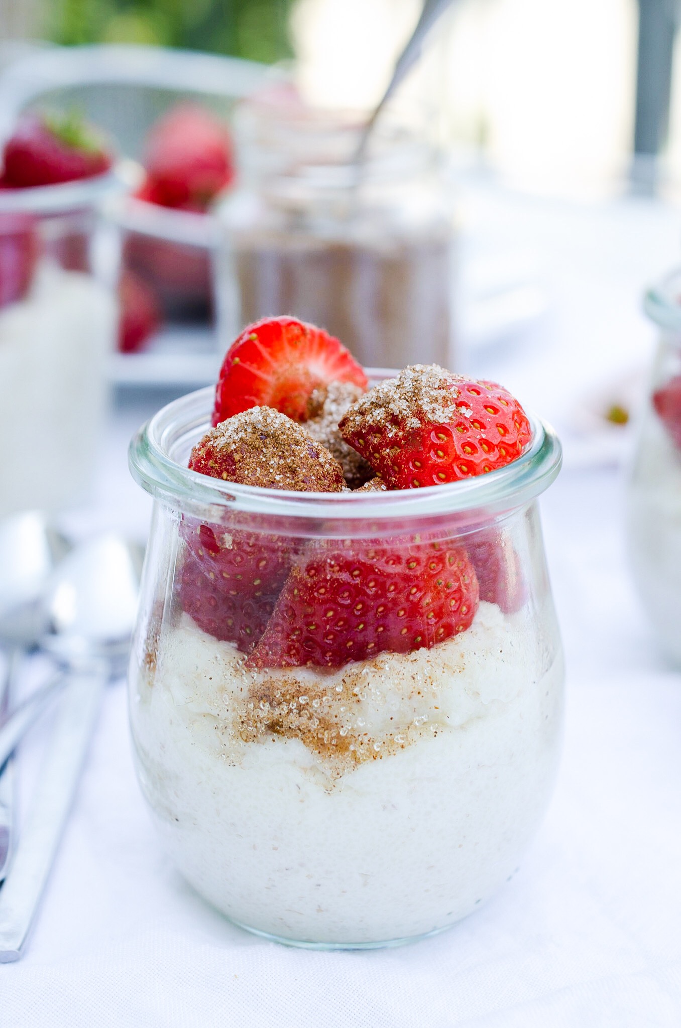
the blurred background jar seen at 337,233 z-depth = 450 mm
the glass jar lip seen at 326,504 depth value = 251 mm
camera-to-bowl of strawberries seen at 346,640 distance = 259 mm
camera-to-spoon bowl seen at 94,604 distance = 377 mm
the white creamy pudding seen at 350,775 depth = 259 mm
